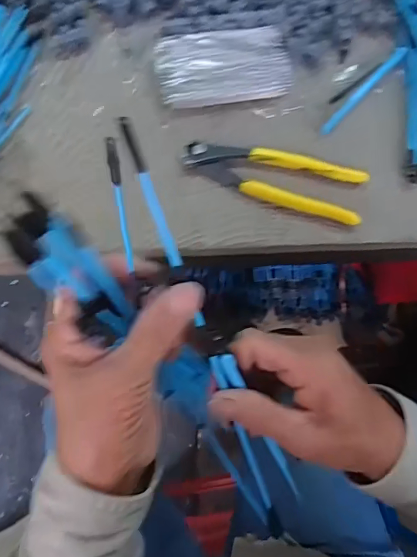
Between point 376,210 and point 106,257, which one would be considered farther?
point 376,210

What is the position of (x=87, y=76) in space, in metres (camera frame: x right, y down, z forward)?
(-0.123, -0.205, 0.447)

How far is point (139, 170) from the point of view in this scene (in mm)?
194

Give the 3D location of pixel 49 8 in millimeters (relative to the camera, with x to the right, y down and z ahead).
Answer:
(-168, -285, 467)

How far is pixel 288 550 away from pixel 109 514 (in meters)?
0.275

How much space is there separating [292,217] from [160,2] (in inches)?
11.11

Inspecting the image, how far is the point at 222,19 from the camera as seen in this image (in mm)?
458

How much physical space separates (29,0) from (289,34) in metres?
0.273

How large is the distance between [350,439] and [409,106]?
34.0 centimetres

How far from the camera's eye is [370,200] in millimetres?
395

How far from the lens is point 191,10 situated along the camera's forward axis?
0.467m

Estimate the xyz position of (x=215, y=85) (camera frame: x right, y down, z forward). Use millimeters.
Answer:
(7, -191, 438)

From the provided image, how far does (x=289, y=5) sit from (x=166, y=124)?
0.195 metres

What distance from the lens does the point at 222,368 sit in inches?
9.52

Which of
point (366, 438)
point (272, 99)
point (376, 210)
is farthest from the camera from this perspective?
point (272, 99)

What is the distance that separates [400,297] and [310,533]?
0.490m

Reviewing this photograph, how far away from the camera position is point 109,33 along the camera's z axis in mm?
472

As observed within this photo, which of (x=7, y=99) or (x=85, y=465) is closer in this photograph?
(x=85, y=465)

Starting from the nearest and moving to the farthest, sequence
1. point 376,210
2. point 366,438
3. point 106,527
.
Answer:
1. point 106,527
2. point 366,438
3. point 376,210

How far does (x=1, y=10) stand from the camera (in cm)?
42.2

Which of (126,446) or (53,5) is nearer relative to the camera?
(126,446)

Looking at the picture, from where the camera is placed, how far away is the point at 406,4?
0.466 m

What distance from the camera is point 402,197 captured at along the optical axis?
0.400m
